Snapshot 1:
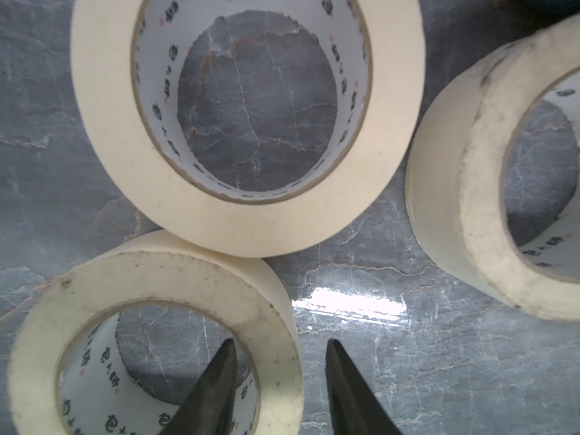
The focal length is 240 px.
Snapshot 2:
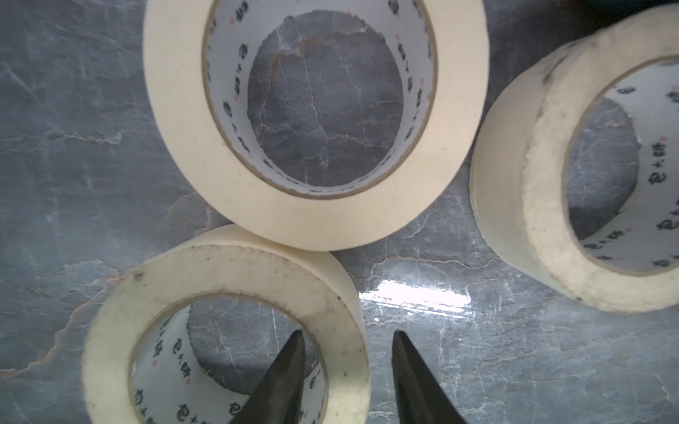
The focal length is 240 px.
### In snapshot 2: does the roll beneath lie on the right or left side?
right

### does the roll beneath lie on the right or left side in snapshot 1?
right

